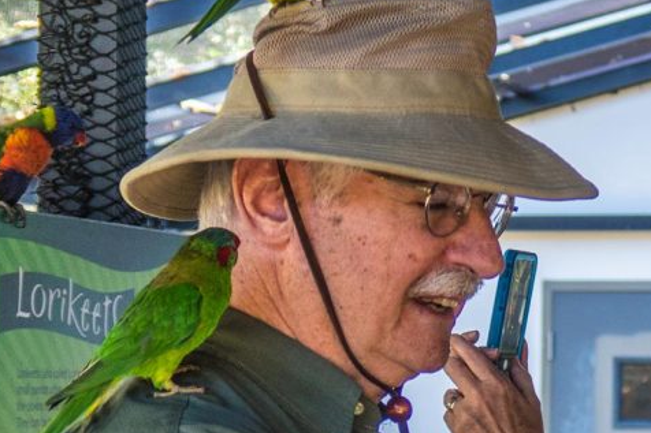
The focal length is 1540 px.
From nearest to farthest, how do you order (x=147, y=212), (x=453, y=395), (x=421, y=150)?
(x=421, y=150) → (x=147, y=212) → (x=453, y=395)

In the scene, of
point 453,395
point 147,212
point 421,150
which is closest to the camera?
point 421,150

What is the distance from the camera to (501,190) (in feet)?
4.78

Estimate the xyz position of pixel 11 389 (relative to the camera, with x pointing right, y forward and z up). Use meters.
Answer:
(-0.45, 2.21, -0.25)

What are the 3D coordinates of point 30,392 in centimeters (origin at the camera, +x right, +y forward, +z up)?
(-43, 226, -26)

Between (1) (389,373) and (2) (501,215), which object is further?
(2) (501,215)

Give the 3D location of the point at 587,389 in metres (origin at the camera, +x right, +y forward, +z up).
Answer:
(1.46, 8.49, -0.97)

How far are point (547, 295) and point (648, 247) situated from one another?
623mm

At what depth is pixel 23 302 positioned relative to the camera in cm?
226

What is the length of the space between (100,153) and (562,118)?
611 cm

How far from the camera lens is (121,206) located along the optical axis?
2.71m

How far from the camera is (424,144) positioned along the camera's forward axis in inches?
56.5

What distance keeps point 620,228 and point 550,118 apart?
0.74m

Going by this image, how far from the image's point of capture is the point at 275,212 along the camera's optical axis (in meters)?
1.54

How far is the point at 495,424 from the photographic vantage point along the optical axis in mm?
2167

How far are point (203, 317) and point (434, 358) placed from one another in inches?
10.7

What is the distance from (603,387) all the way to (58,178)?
6242mm

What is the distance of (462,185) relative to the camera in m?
1.44

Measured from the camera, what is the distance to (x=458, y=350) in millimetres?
2235

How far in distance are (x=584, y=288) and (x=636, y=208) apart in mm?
543

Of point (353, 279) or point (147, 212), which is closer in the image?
point (353, 279)

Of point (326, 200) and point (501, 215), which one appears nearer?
point (326, 200)

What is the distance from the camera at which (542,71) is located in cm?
815
